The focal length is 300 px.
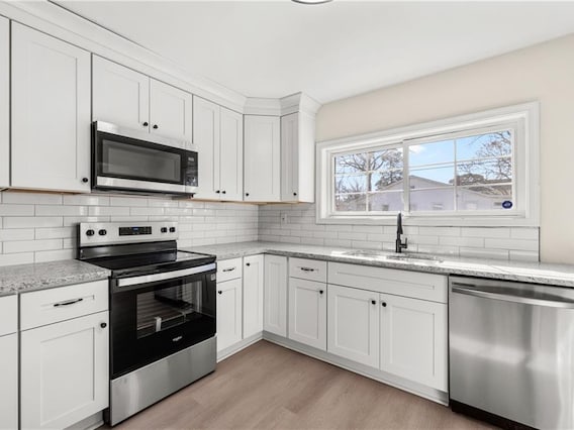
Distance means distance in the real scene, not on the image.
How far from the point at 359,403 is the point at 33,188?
7.98ft

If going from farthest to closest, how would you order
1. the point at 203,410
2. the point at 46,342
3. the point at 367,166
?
the point at 367,166 → the point at 203,410 → the point at 46,342

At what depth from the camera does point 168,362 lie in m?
1.99

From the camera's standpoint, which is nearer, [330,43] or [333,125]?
[330,43]

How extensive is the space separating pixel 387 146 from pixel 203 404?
266 cm

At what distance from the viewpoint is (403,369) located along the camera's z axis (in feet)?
6.98

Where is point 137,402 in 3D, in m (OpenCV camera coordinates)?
(-0.93, 1.16, 1.82)

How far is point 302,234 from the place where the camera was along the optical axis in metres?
3.36

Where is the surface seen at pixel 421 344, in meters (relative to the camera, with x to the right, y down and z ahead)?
(0.91, 0.88, 2.07)

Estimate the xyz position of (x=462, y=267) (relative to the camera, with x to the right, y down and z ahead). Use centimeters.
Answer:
(110, 33, 192)

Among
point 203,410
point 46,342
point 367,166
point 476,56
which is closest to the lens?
point 46,342

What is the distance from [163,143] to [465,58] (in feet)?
7.88

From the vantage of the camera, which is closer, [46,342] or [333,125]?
[46,342]

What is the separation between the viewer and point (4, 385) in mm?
1330

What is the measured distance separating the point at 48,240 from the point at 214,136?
1.55m

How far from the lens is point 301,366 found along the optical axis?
248cm

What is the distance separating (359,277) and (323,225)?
0.98 m

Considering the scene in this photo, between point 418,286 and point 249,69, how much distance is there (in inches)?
83.3

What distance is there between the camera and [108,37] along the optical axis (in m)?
1.93

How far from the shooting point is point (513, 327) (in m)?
1.77

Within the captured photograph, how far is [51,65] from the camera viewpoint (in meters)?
1.72

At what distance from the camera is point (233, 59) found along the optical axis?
229 cm
